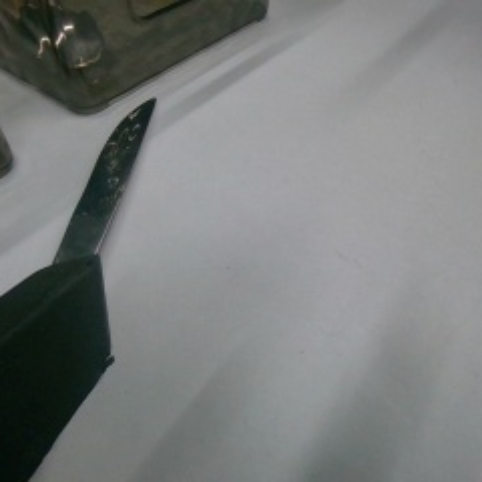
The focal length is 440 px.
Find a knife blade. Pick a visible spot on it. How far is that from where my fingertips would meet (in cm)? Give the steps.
Where the fingertips would meet: at (316, 270), depth ≈ 11.4 cm
Knife blade: at (109, 181), depth ≈ 17.3 cm
Ahead = object depth - fingertip depth = 17.3 - 11.4 = 5.9 cm
Right of the fingertips ≈ -7.7 cm
Down from the fingertips ≈ -3.1 cm
Total distance = √(ahead² + right² + down²) = √(5.9² + (-7.7)² + (-3.1)²) = 10.2 cm
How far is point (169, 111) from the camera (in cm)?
20.7
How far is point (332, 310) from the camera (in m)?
0.15
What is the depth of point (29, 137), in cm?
18.5
